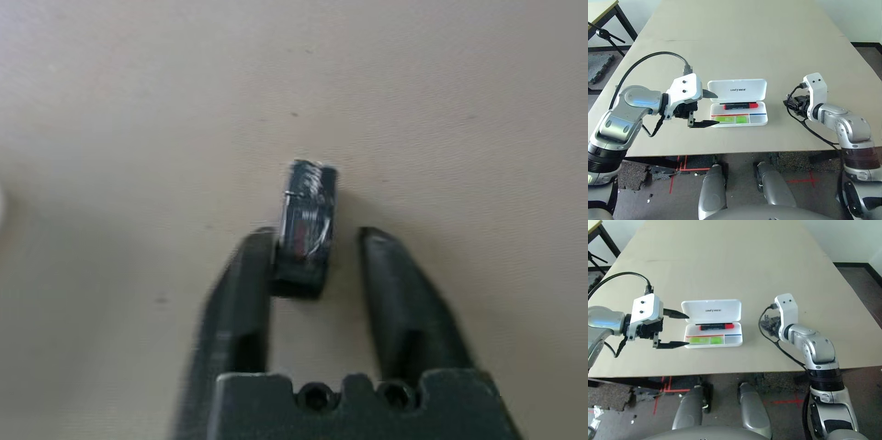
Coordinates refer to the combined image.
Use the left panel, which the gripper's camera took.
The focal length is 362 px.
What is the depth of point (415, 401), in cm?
6.0
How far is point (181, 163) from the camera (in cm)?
13.2
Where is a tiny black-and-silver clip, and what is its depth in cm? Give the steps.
Position in the image: (307, 203)
Endpoints: (295, 297), (317, 163)
Apparent size = sqrt((317 - 295)^2 + (297 - 163)^2) = 136 px
True size ≈ 4.1 cm
Distance = focal length * true size / apparent size = 362 * 4.1 / 136 = 10.9 cm
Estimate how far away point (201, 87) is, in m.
0.14
